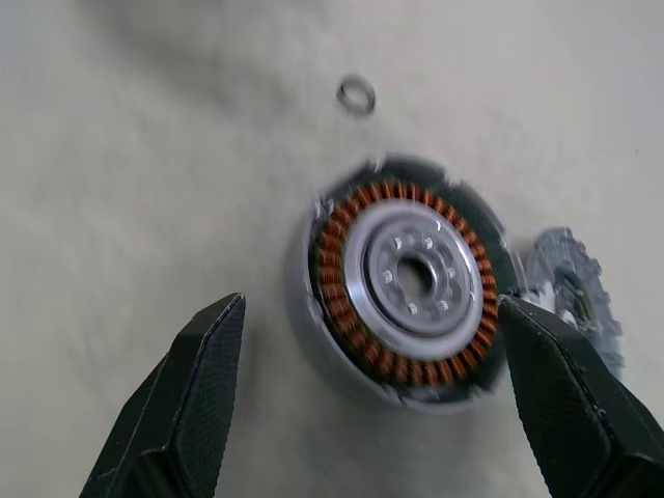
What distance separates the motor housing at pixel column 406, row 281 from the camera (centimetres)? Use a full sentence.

The motor housing at pixel column 406, row 281 has a depth from the camera of 13.8 cm.

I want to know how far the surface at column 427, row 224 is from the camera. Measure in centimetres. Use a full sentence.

The surface at column 427, row 224 lies at roughly 14.2 cm from the camera.

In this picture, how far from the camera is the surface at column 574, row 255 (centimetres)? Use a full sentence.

The depth at the surface at column 574, row 255 is 17.1 cm.

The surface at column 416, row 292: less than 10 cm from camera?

No

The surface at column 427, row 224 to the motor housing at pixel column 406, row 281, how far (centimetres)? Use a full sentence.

The surface at column 427, row 224 and the motor housing at pixel column 406, row 281 are 2.2 cm apart.

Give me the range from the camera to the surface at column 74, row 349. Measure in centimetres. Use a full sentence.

The surface at column 74, row 349 has a depth from the camera of 10.3 cm.

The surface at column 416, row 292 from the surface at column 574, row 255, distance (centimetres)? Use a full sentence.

From the surface at column 416, row 292 to the surface at column 574, row 255 it is 8.2 cm.

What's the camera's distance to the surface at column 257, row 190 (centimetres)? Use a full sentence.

Relative to the camera, the surface at column 257, row 190 sits at a depth of 13.8 cm.

